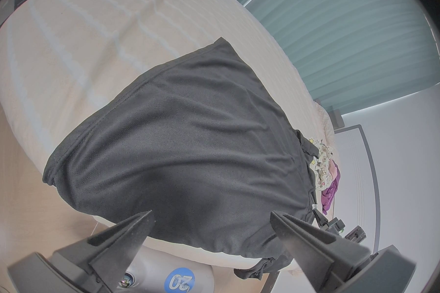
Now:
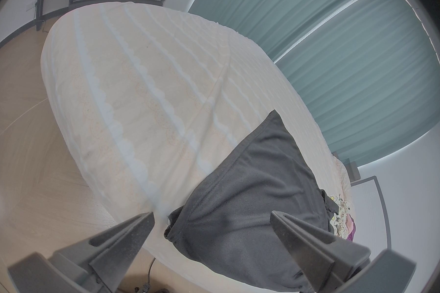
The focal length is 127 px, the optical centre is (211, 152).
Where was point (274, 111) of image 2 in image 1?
[221, 38]
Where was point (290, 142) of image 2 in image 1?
[247, 73]
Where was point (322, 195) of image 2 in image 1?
[297, 136]
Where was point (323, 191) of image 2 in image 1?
[298, 131]
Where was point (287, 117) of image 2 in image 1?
[247, 50]
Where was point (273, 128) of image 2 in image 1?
[217, 55]
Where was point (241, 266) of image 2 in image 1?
[156, 218]
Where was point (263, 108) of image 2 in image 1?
[206, 37]
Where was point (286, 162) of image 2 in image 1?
[236, 91]
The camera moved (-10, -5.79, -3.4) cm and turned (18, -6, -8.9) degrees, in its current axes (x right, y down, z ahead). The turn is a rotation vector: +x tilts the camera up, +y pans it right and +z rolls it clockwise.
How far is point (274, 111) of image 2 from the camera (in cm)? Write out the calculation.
In image 1: (221, 38)
Lens distortion: too large to triangulate
Depth by eye ≈ 35.0 cm
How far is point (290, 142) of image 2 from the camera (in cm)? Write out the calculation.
In image 1: (247, 73)
Lens distortion: too large to triangulate
Depth by eye ≈ 35.4 cm
